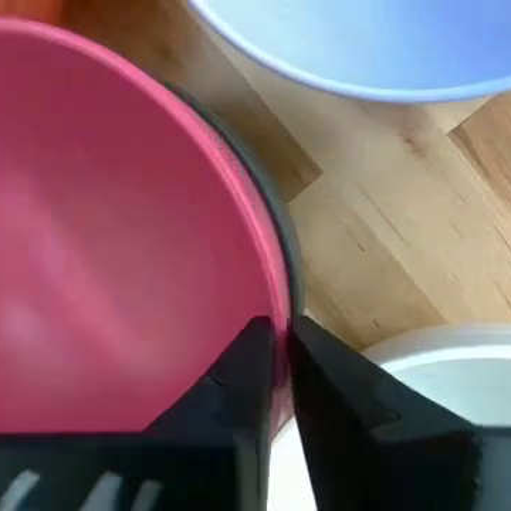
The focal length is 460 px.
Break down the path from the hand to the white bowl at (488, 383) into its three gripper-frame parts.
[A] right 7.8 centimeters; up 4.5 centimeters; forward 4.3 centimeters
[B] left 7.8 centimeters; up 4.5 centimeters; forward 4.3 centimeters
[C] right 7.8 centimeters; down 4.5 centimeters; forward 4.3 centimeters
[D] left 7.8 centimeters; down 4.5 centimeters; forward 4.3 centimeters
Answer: [C] right 7.8 centimeters; down 4.5 centimeters; forward 4.3 centimeters
